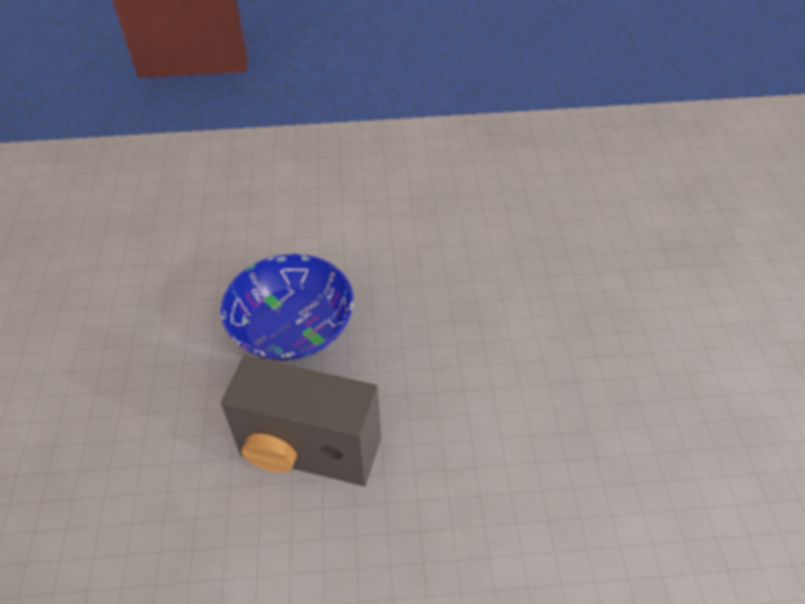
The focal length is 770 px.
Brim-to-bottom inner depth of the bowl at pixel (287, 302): 0.020 metres
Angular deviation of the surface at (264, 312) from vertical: 90°
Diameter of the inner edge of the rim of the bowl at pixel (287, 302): 0.079 metres
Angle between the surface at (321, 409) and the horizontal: 0°
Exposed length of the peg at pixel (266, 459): 0.007 metres
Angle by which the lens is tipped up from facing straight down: 39°
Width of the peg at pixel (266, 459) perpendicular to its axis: 0.029 metres
